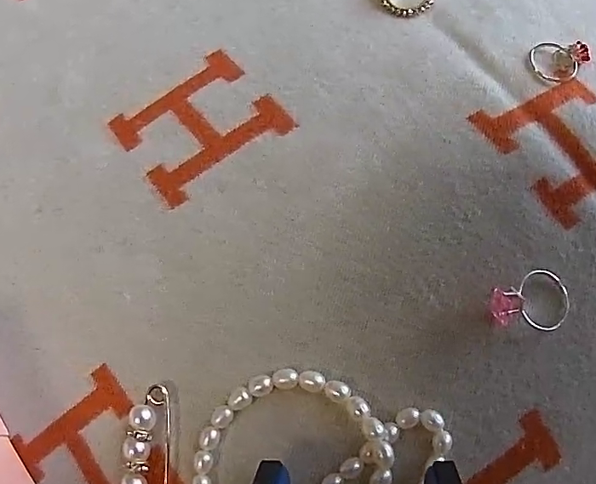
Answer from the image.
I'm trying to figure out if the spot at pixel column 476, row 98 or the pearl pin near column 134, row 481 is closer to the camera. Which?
the pearl pin near column 134, row 481
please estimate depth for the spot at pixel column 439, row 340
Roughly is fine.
about 5 inches
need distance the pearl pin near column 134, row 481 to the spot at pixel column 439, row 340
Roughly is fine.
about 4 inches
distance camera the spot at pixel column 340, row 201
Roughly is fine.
about 6 inches
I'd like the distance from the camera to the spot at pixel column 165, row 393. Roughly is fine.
about 5 inches
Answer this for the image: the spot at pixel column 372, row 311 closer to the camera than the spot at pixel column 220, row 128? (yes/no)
yes
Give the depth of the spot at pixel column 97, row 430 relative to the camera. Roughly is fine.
about 5 inches
